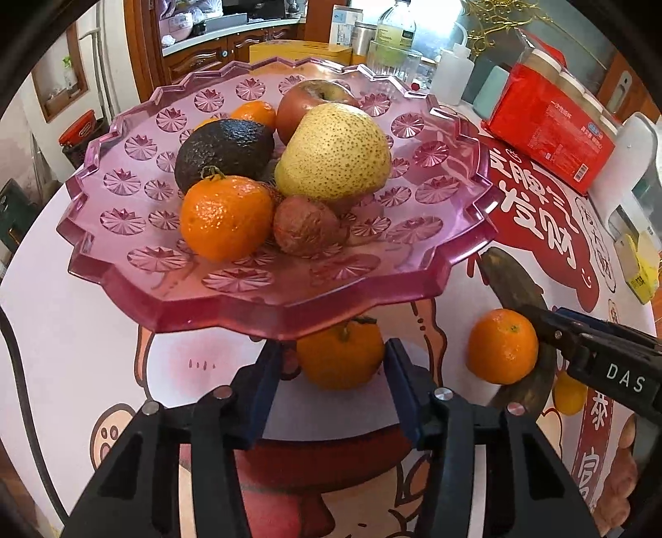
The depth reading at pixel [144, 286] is 6.3 centimetres.
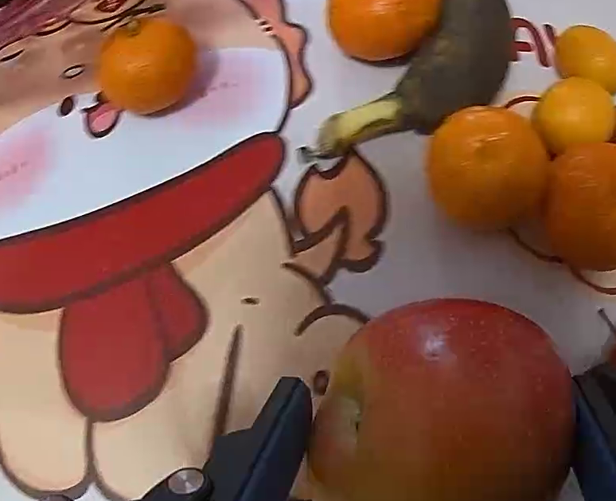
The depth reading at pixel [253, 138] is 18.1 centimetres.
